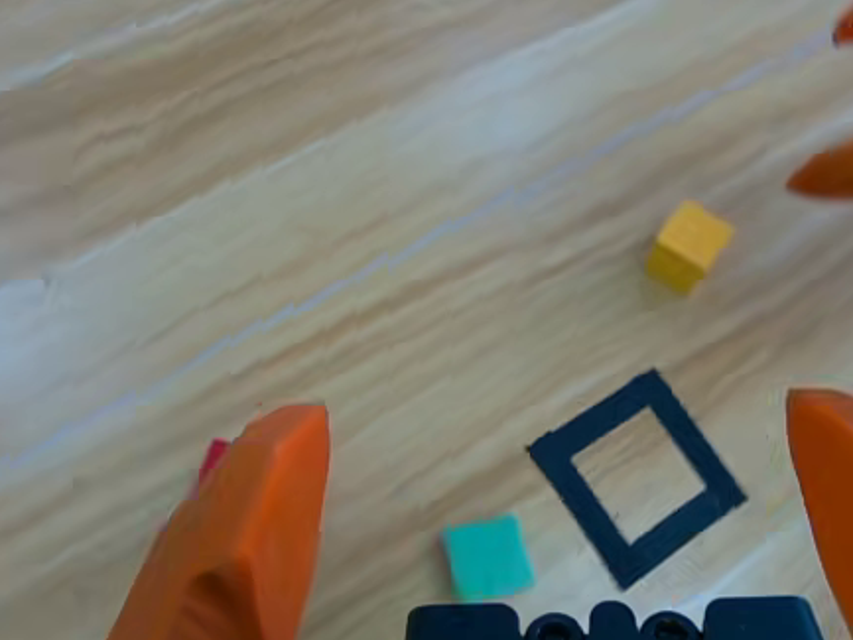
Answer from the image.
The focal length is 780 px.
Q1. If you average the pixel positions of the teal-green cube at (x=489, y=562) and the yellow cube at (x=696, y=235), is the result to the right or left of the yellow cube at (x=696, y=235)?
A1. Left.

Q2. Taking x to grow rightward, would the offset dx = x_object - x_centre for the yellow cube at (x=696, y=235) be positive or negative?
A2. Positive.

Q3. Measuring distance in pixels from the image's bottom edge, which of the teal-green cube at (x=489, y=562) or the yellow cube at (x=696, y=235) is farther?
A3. The yellow cube.

